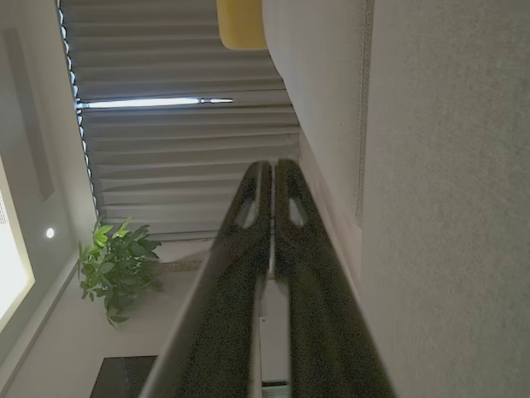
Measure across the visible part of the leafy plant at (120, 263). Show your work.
Physical size ≈ 70.7 cm
Endpoints: (82, 297), (150, 239)
Size in pixels = √((150 - 82)² + (297 - 239)²) = 89 px
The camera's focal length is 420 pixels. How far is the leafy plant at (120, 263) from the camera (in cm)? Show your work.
Distance = focal length × physical size / size in pixels = 420 × 70.7 / 89 = 333.6 cm
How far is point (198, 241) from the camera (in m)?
4.259
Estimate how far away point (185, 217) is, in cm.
420.3
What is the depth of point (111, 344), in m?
3.084
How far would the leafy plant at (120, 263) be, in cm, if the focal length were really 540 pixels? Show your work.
Distance = focal length × physical size / size in pixels = 540 × 70.7 / 89 = 429.0 cm
